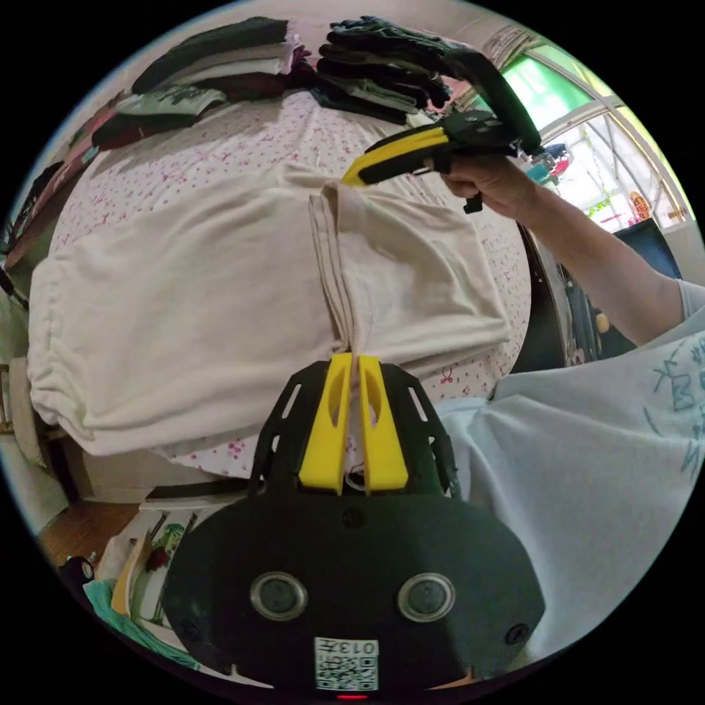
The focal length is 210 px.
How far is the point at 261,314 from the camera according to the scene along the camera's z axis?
15.2 cm

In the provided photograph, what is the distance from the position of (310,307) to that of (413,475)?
0.477ft

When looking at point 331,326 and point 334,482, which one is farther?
point 331,326

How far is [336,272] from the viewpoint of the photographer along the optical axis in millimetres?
171

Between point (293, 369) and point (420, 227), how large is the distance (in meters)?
0.225

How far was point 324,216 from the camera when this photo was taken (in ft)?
0.584

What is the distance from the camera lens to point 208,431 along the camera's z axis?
12.1cm

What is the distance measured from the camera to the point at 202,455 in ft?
0.419

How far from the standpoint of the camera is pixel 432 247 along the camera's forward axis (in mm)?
205

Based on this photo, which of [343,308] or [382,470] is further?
[343,308]

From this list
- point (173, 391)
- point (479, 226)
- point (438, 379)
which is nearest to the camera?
point (173, 391)

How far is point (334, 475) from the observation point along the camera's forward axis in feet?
0.202

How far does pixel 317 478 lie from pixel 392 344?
0.143 m

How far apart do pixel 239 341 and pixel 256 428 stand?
0.069 metres

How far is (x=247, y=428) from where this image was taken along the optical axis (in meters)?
0.145

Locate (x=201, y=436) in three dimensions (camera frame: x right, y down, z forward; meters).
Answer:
(-0.112, 0.057, 0.119)

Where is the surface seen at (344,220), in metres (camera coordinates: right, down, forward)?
(-0.011, -0.132, 0.175)

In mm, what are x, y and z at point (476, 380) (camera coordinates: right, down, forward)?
(158, 30, 243)

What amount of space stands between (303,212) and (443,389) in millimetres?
241

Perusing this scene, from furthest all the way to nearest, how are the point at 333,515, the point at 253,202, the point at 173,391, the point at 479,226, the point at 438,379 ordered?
the point at 479,226, the point at 438,379, the point at 253,202, the point at 173,391, the point at 333,515

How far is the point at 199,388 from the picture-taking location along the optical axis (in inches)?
4.82

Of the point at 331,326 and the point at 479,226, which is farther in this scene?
the point at 479,226

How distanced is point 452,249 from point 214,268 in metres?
0.272
